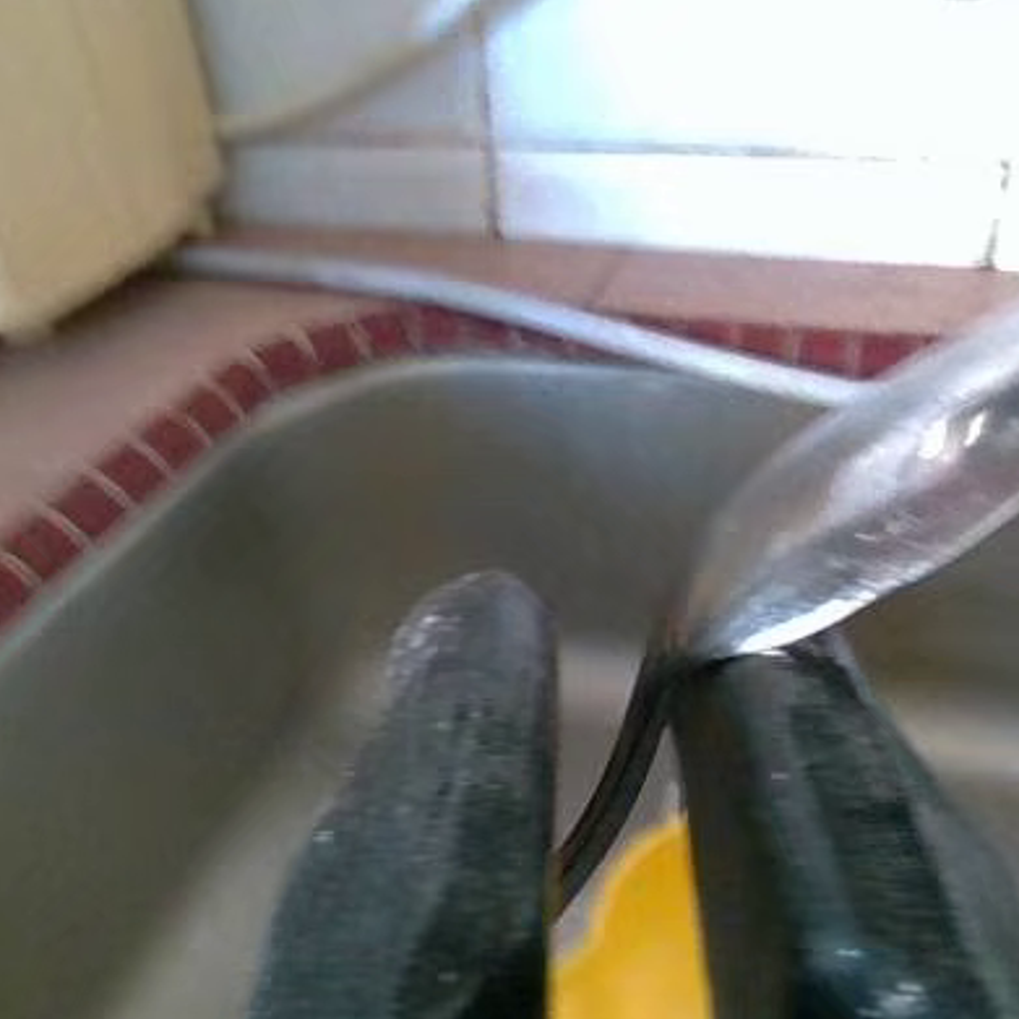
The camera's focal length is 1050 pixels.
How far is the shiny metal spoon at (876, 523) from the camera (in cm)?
8.4
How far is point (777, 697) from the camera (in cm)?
7.5
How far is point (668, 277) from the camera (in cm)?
38.7
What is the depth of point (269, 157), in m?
0.440
